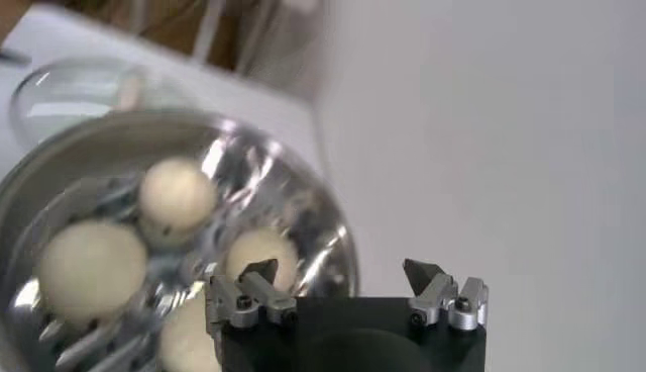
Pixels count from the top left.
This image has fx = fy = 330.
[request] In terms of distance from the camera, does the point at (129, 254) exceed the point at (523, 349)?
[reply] No.
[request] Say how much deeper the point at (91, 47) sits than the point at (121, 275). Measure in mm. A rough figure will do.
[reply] 364 millimeters.
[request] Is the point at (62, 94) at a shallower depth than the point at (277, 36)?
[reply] Yes.
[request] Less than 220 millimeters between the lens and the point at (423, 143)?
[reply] No.
